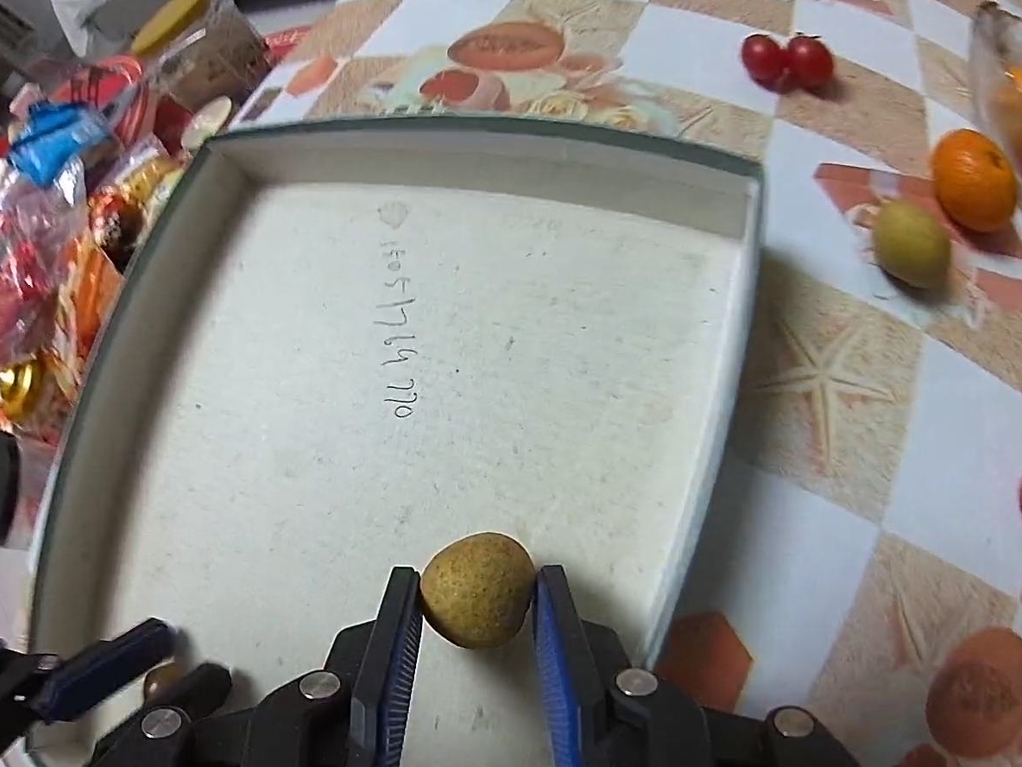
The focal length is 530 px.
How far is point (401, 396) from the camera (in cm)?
15.5
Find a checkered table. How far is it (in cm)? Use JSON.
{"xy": [918, 414], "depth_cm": 11.3}
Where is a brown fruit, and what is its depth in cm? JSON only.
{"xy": [477, 589], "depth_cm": 10.7}
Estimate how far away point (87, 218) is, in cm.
35.5
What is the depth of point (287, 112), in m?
0.210
